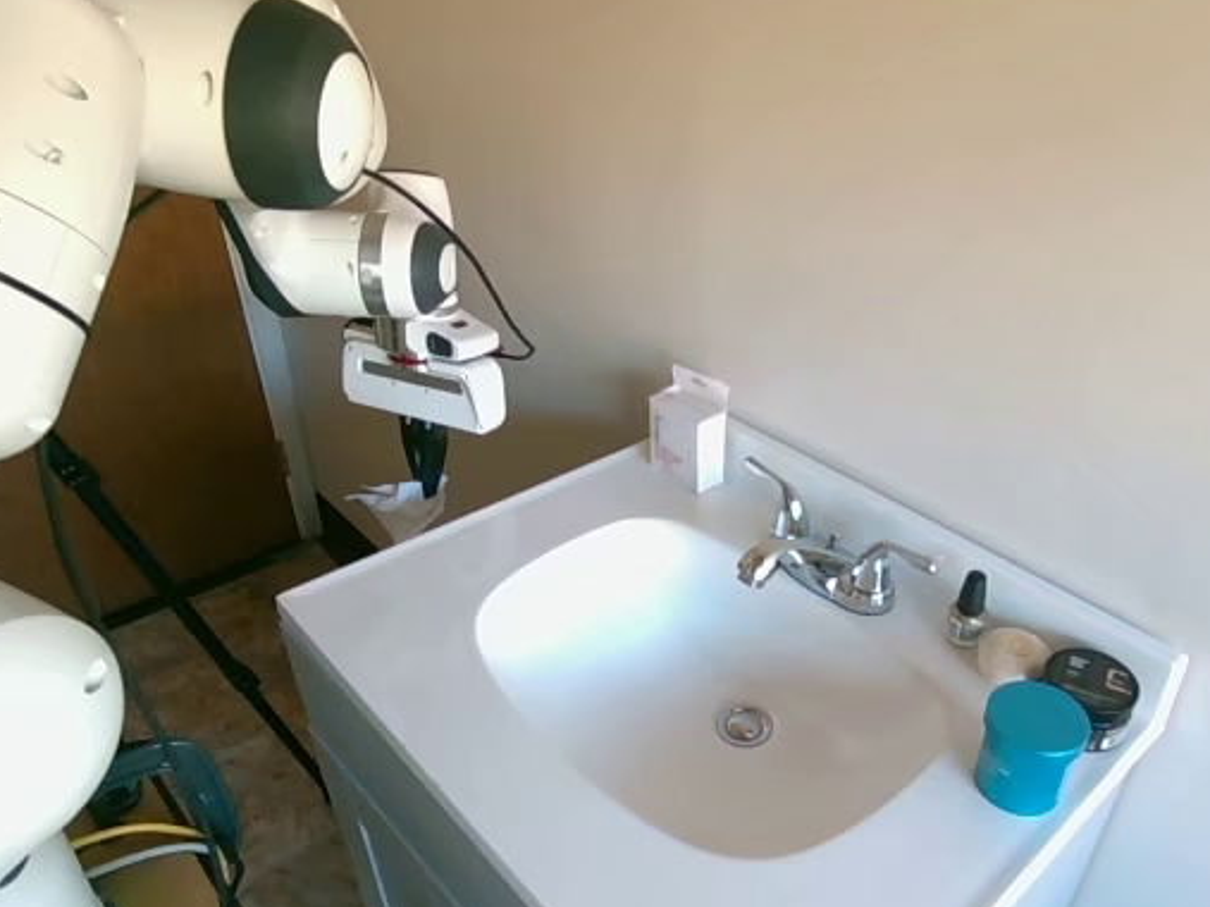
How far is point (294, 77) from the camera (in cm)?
44.2
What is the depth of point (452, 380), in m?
0.973
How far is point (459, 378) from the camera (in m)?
0.962
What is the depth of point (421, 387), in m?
0.993
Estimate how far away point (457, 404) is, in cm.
97.9
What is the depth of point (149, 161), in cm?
46.1
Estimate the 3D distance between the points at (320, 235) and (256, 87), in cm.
41.7
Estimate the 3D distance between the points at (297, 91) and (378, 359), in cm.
58.5
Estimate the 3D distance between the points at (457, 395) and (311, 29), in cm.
54.0
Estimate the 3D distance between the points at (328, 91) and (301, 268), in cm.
40.7
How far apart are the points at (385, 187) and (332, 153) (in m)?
0.441
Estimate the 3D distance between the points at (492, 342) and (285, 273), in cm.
21.3
